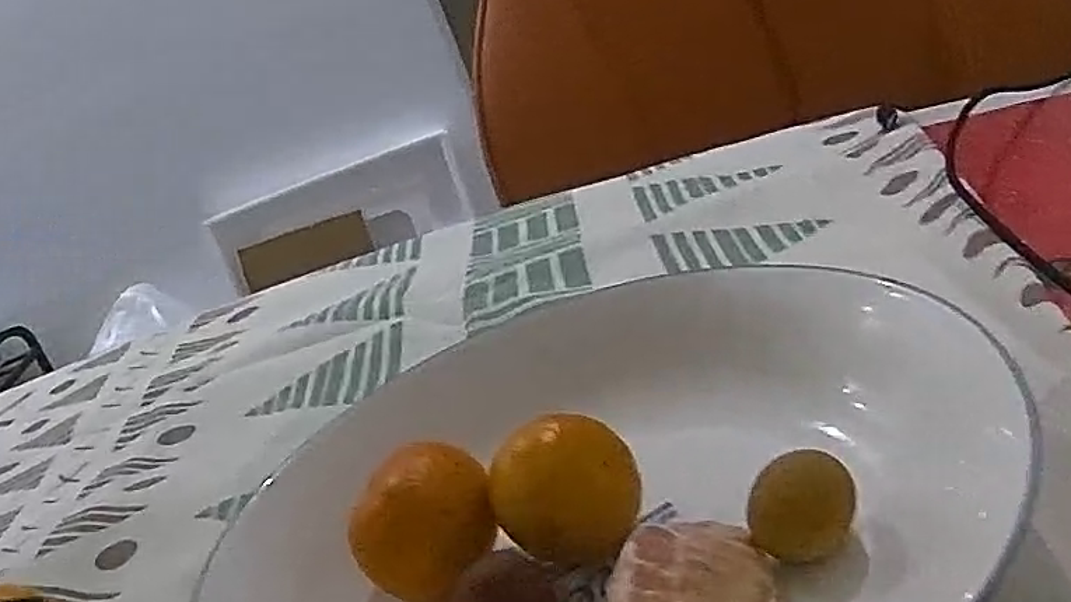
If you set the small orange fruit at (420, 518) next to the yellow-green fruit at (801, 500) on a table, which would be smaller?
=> yellow-green fruit
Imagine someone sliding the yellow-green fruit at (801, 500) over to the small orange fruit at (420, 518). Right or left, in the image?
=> left
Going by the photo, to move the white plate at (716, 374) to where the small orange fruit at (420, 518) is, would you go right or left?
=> left
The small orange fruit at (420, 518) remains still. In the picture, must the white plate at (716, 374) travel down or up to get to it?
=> down
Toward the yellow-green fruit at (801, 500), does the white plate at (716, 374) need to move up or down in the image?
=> down
